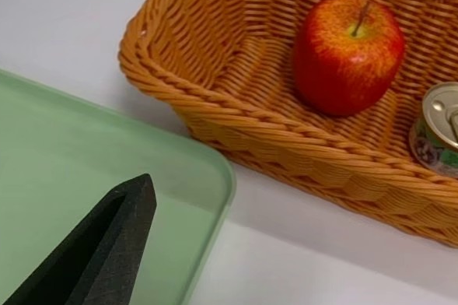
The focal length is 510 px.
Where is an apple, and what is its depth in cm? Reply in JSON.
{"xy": [349, 38], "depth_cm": 33.8}
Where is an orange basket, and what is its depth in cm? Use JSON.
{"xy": [211, 30], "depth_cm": 36.8}
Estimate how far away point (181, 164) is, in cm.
34.6
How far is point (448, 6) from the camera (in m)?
0.382
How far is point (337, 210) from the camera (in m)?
0.359
